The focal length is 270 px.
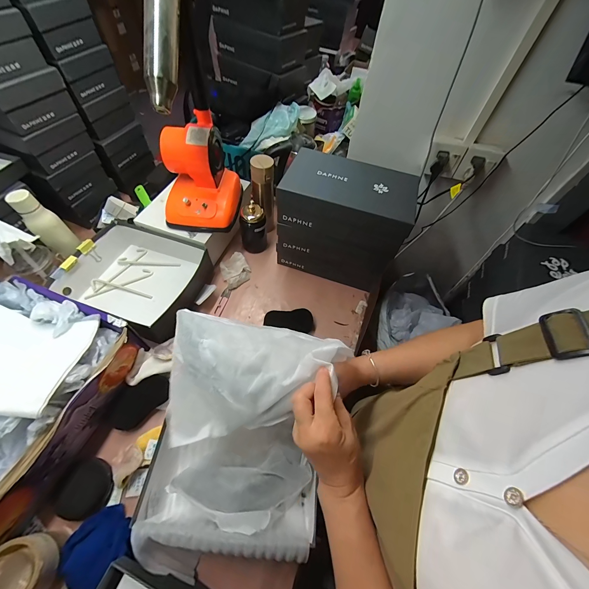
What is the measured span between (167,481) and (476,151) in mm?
1018

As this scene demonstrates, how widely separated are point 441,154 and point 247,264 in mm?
602

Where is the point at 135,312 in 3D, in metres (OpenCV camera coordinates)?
(-0.418, 0.049, 0.709)

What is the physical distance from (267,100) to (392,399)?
1.01 metres

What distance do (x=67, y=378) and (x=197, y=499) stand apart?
0.31 metres

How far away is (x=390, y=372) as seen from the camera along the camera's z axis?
15.72 inches

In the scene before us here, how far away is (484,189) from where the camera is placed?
2.519ft

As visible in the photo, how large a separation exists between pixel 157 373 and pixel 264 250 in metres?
0.47

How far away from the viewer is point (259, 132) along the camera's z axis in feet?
2.96

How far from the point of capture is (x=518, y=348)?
0.23m

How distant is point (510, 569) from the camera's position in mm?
161

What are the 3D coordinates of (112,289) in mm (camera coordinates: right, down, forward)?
(-502, -14, 741)

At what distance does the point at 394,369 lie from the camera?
0.40 meters

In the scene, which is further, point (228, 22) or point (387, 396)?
point (228, 22)

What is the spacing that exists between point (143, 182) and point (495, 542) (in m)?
1.17

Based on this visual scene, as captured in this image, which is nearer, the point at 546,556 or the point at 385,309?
the point at 546,556

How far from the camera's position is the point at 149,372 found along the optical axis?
1.912 ft

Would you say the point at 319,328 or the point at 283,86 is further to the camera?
the point at 283,86

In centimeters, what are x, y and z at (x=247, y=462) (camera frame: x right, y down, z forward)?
(-9.3, 33.3, 53.4)

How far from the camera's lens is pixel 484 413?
0.23 meters

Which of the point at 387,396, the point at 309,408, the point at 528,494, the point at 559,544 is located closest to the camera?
the point at 559,544

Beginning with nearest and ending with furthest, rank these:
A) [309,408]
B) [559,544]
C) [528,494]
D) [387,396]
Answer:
[559,544]
[528,494]
[309,408]
[387,396]

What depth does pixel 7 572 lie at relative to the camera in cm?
40.8
